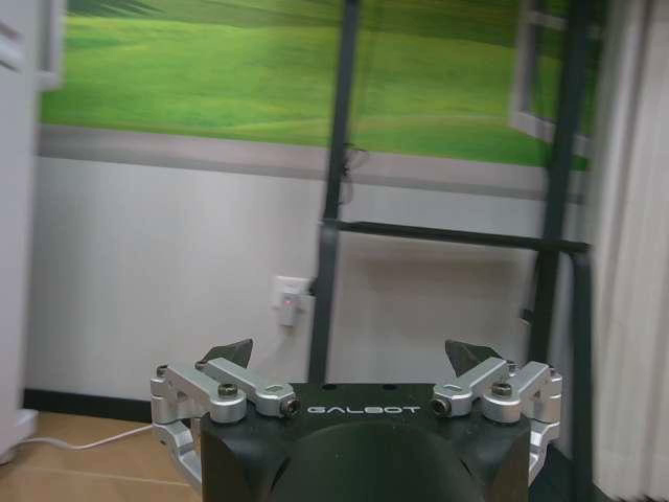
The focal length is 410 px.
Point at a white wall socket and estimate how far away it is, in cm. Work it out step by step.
Pixel: (284, 284)
Endpoints: (271, 291), (306, 294)
Apparent size = √((306 - 271)² + (294 - 291)²) = 35 px
True size ≈ 9.0 cm
Depth = focal length × true size / apparent size = 410 × 9.0 / 35 = 105.4 cm
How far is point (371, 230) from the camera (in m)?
0.767
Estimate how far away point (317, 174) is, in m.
1.056
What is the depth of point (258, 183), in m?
1.060
